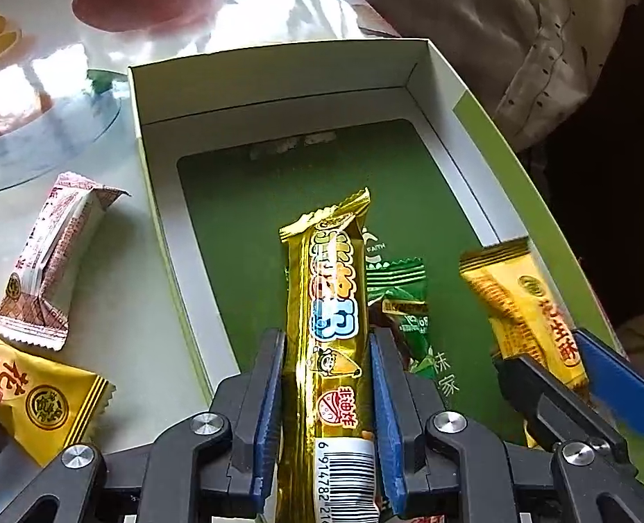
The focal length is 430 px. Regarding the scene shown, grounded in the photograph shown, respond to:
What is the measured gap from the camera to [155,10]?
21.4 centimetres

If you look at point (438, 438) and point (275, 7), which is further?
point (275, 7)

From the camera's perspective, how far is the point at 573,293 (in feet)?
0.52

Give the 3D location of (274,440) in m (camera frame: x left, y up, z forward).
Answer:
(0.010, -0.040, 0.088)

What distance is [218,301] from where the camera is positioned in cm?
15.0

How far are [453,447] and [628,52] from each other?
2.449 feet

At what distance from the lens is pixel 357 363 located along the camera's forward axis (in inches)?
4.18

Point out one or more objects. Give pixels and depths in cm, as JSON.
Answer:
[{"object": "long gold snack bar", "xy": [329, 393], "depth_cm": 10.2}, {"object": "yellow peanut packet", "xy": [14, 386], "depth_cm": 10.5}, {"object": "pink packet", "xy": [55, 254], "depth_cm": 12.5}]

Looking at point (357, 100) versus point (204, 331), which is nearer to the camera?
point (204, 331)

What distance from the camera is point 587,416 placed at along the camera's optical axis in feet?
0.33

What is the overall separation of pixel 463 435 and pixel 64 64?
242mm

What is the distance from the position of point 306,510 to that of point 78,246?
115 mm

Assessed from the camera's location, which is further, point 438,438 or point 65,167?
point 65,167

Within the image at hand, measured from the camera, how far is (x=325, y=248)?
0.13 m

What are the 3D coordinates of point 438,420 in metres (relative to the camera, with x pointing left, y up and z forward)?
(-0.024, -0.033, 0.081)

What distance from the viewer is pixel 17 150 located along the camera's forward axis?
0.15 metres

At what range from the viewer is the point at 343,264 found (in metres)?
0.12

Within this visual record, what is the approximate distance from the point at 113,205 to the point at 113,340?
5.5cm
